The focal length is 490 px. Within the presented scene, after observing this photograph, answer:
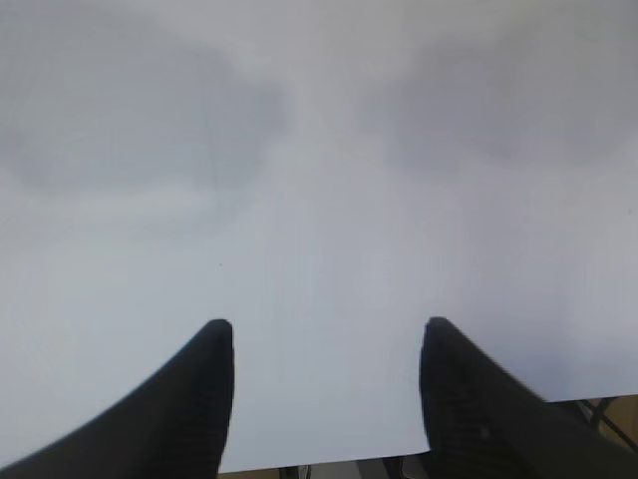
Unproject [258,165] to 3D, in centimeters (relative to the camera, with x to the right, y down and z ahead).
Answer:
(-2.8, -2.7, 22.9)

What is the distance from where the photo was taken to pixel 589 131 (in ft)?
0.79

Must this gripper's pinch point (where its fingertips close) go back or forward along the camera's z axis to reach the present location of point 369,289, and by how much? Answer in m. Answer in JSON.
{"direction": "forward", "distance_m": 0.125}

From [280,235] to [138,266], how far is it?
69 millimetres

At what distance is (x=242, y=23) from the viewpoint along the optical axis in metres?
0.22

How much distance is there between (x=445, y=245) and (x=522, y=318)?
0.189 feet

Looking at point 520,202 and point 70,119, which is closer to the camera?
point 70,119

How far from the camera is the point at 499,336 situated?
255mm

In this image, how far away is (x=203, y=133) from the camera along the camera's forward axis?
0.22 metres

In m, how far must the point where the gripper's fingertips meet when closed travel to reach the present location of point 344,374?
0.14

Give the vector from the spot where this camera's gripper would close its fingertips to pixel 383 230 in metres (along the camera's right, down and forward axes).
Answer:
(0.029, -0.028, 0.120)

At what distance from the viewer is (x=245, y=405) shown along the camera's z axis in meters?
0.25

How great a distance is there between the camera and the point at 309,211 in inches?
9.26

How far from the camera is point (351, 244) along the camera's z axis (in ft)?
0.79

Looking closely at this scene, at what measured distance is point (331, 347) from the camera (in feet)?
0.81

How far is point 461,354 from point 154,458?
6.0cm

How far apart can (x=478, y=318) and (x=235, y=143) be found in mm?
150

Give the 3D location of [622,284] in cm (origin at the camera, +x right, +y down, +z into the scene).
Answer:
(15.7, 3.2, 25.6)

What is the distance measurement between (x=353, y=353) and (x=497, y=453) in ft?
0.58

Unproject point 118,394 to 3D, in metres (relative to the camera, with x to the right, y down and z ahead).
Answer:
(-0.098, 0.084, 0.242)

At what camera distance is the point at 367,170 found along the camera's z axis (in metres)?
0.23

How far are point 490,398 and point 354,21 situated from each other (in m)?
0.18

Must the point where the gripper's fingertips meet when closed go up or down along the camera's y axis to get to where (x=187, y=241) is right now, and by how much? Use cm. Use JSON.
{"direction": "up", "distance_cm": 2.3}

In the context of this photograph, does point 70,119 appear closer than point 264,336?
Yes
